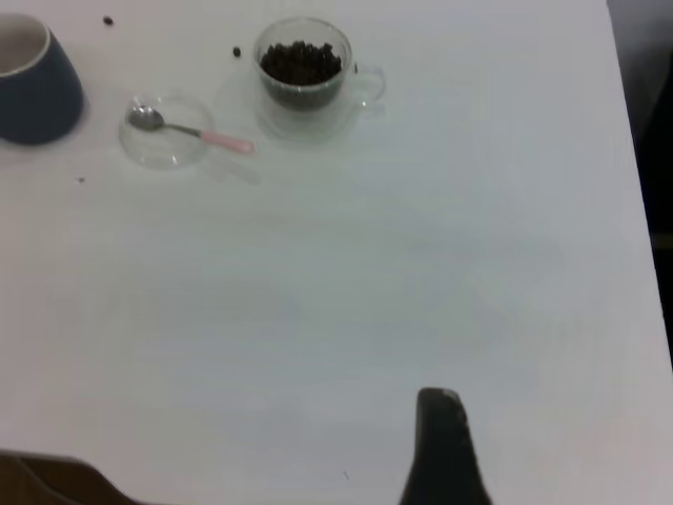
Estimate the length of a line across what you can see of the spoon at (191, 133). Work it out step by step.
Physical size ≈ 12.2 cm
Opposite edges: (129, 112), (251, 153)
Apparent size = √((251 - 129)² + (153 - 112)²) = 129 px
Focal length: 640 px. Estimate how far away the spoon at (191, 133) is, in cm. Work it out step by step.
Depth = focal length · physical size / apparent size = 640 · 12.2 / 129 = 60.5 cm
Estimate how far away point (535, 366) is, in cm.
50.3
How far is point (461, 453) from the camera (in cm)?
9.9
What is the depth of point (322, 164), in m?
0.590
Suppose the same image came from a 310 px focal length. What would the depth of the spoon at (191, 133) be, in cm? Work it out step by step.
Depth = focal length · physical size / apparent size = 310 · 12.2 / 129 = 29.3 cm
